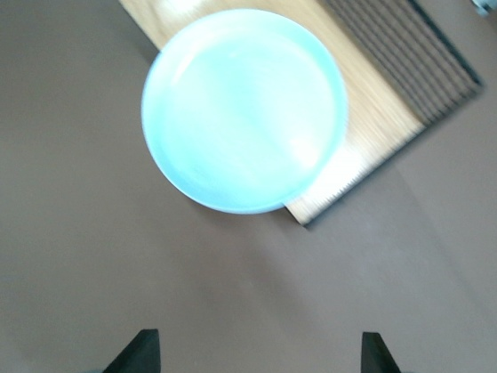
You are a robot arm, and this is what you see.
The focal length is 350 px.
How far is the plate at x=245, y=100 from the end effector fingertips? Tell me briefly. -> Distance from the fingertips to the plate: 23.5 centimetres.
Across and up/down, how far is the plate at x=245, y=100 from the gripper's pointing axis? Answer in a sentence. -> It's 2.6 centimetres left and 14.9 centimetres up in the gripper's frame.
